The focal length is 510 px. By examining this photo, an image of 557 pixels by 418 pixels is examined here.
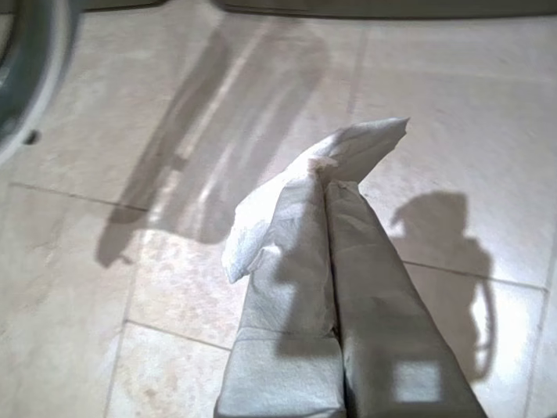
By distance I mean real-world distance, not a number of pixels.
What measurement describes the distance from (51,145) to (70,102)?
0.10m

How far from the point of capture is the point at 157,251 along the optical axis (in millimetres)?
954

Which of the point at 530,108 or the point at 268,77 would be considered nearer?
the point at 530,108

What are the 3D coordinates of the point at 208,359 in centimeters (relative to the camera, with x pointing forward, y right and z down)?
(89.2, -12.6, 26.7)

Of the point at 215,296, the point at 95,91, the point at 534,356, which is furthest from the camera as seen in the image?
the point at 95,91

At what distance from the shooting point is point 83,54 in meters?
1.05

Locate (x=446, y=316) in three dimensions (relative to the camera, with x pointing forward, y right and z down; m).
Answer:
(0.775, 0.256, 0.165)

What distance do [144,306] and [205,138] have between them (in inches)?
13.20

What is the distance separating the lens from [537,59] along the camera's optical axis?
2.574ft

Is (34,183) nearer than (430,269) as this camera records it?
No

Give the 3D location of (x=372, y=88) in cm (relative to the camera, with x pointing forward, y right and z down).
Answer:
(86.3, 15.8, -20.6)

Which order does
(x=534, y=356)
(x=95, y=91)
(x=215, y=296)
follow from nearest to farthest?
(x=534, y=356), (x=215, y=296), (x=95, y=91)

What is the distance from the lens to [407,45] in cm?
85.4

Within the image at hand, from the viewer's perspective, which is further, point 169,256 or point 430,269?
point 169,256

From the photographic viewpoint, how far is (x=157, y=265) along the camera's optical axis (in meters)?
0.95

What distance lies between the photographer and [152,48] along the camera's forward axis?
1.02m

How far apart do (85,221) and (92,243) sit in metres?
0.05

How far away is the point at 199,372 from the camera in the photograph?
893mm

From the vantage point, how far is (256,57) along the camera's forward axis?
94.2 cm

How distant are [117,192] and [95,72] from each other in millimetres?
265

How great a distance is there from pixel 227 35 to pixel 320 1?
0.749 feet

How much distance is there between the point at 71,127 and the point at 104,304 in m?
0.38

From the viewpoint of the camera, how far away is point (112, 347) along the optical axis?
957 millimetres
